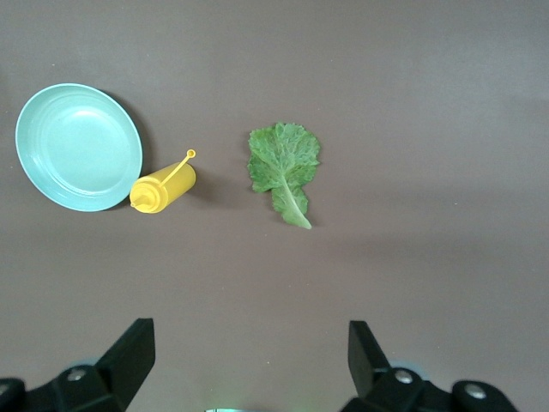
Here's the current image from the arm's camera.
The leaf at (283, 163) lies roughly 38 cm from the fingertips.
The yellow squeeze bottle at (155, 190) lies roughly 28 cm from the fingertips.
